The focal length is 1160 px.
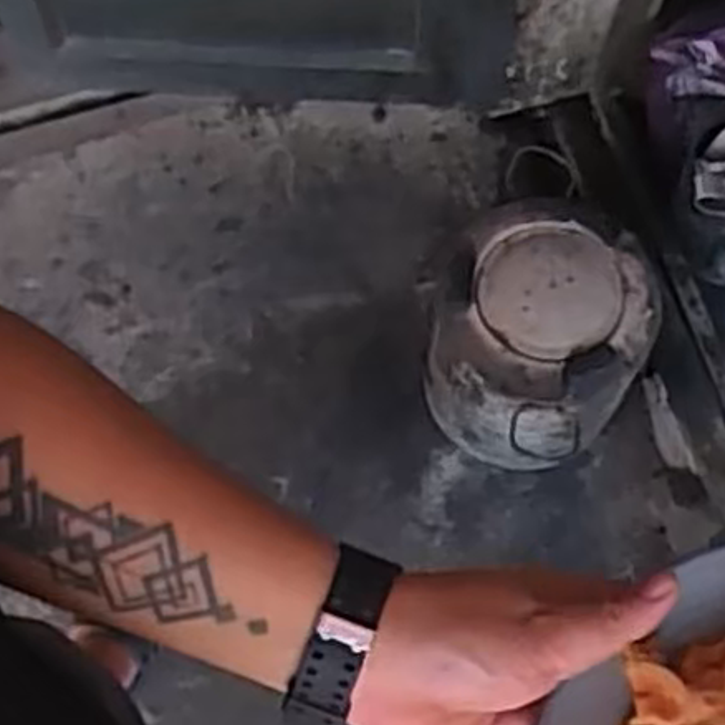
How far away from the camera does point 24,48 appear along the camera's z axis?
1868 millimetres

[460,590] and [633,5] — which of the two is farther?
[633,5]

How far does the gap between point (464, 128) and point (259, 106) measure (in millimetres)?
336

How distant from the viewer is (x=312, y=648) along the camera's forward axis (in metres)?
0.46

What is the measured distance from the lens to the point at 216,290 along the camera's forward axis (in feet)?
5.85

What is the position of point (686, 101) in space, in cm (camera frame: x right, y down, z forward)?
(44.9, -36.1, 160.6)

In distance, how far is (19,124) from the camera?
1.81 metres

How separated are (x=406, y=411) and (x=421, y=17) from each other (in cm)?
58.0

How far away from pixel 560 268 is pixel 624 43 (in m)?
0.47

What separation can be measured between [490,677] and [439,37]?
136.9cm

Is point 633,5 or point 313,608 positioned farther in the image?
point 633,5

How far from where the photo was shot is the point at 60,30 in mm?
1729

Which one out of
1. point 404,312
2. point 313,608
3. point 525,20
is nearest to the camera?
point 313,608

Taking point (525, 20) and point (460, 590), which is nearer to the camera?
point (460, 590)

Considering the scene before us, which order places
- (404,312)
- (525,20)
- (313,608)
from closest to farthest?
(313,608) → (525,20) → (404,312)

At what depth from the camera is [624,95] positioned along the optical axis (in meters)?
1.74

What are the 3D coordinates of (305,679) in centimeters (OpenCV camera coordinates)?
(-2.3, 12.7, 46.4)

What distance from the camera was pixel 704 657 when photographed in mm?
490

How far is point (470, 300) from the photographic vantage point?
58.72 inches

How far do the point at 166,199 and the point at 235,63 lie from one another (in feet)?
0.79

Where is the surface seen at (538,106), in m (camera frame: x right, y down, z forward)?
(0.285, -0.413, 1.875)

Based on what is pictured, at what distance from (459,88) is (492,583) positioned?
1.39m

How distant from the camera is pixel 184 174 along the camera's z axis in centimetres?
185.2
